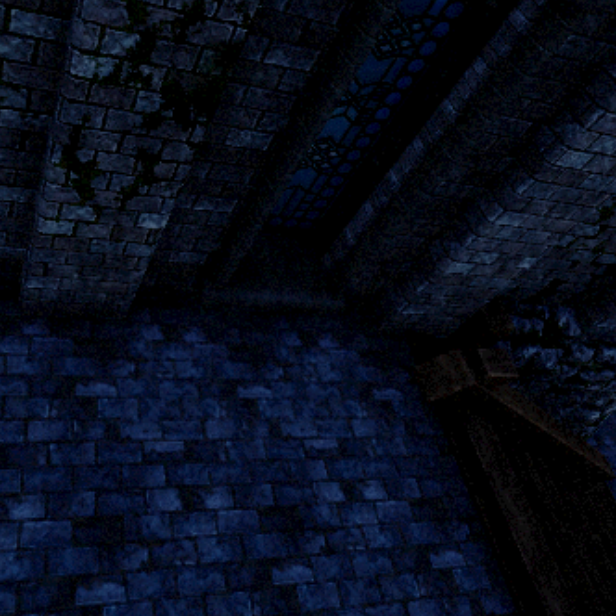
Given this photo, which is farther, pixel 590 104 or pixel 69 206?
pixel 590 104

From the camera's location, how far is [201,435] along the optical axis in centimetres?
530

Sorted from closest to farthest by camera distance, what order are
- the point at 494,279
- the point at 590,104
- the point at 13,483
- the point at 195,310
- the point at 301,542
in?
the point at 13,483 < the point at 590,104 < the point at 301,542 < the point at 195,310 < the point at 494,279

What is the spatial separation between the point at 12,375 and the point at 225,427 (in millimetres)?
1898

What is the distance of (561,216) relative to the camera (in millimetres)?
5781

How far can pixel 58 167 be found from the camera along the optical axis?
12.2ft

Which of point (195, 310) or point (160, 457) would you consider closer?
point (160, 457)

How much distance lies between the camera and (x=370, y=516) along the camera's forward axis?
5.69 m

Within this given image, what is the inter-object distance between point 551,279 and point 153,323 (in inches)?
182

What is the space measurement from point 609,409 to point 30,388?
838 centimetres

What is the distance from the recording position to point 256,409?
571 centimetres

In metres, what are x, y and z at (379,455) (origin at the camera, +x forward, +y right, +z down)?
(6.09, 0.60, 1.32)

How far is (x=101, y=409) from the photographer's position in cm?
497

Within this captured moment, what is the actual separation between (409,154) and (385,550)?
3326mm

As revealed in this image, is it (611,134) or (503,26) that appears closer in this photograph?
(503,26)

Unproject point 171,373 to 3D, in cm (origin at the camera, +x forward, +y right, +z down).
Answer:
(547, -128, 58)

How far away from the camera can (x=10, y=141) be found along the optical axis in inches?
148

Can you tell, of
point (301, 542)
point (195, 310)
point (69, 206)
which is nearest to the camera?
point (69, 206)

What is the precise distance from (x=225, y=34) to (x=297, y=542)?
13.1 feet

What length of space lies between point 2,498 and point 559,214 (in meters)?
5.19

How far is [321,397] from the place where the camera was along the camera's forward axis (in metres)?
6.13

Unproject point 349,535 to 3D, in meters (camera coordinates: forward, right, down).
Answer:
(5.50, 0.28, 1.84)

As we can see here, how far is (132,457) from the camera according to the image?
193 inches
